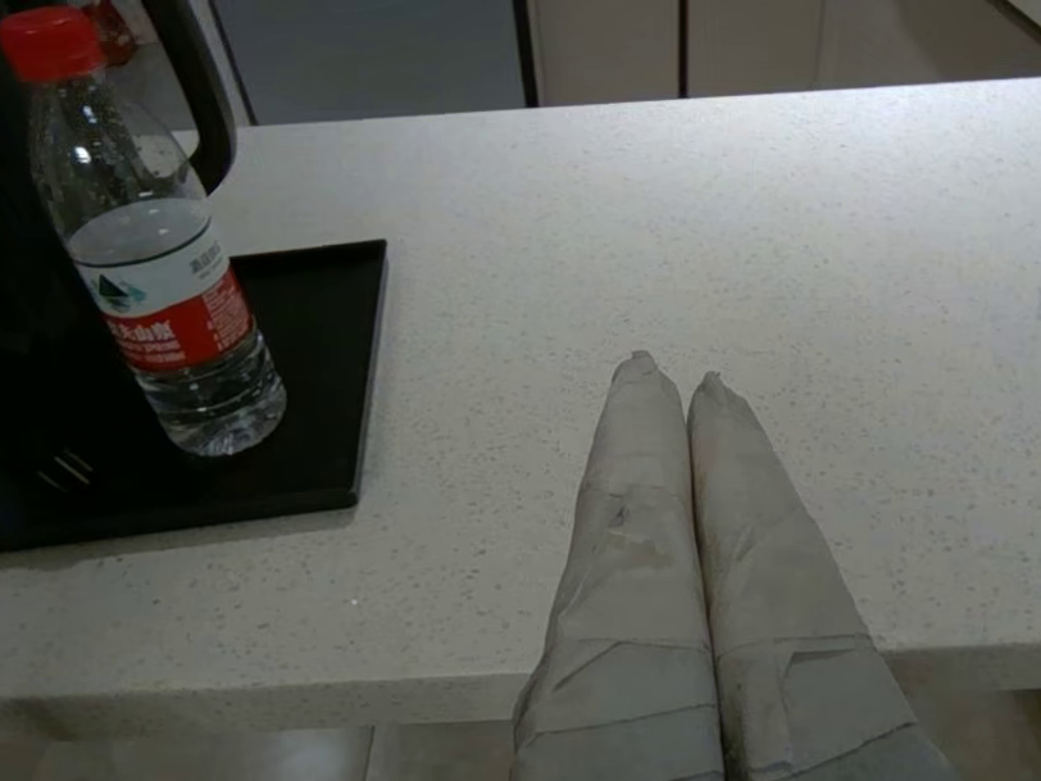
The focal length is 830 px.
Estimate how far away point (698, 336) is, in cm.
50.6
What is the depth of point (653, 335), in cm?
50.8
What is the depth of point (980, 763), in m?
1.111
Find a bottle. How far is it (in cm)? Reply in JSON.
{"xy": [116, 181], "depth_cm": 35.3}
